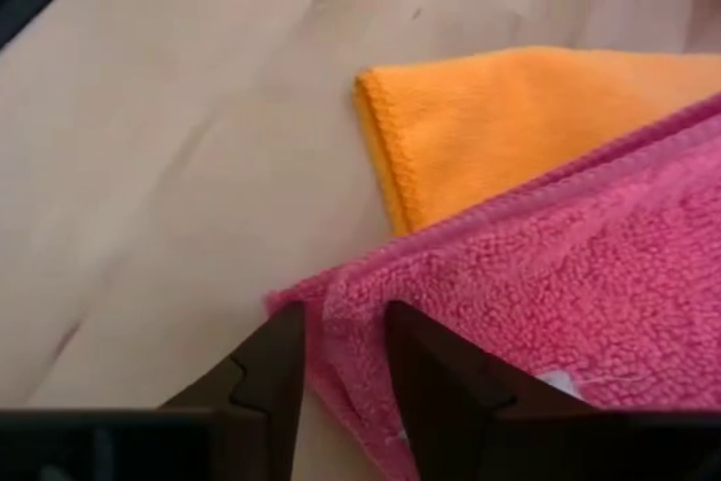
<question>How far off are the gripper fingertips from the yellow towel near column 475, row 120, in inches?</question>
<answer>2.9 in</answer>
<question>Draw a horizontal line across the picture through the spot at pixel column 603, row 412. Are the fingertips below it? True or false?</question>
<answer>false</answer>
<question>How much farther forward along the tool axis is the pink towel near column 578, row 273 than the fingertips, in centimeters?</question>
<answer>1.1 cm</answer>
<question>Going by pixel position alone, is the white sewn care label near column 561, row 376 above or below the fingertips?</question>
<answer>below</answer>
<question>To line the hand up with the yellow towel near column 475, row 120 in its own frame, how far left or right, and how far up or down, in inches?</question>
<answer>1.6 in to the right / 1.7 in up</answer>
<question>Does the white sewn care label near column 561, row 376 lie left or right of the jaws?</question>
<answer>right</answer>
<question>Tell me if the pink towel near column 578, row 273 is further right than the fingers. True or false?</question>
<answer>true</answer>
